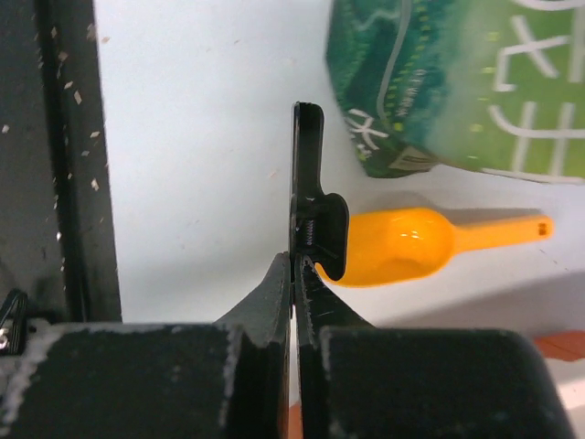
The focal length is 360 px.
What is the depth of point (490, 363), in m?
0.032
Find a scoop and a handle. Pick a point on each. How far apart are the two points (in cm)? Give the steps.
Scoop: at (395, 246), depth: about 31.0 cm
Handle: at (531, 229), depth: about 31.6 cm
Offset across the image: about 12.5 cm
Depth offset = 31.6 - 31.0 = 0.6 cm
Straight-line distance = sqrt(offset across the image^2 + depth offset^2) = sqrt(12.5^2 + 0.6^2) = 12.5 cm
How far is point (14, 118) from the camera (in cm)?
27.6
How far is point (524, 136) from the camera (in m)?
0.155
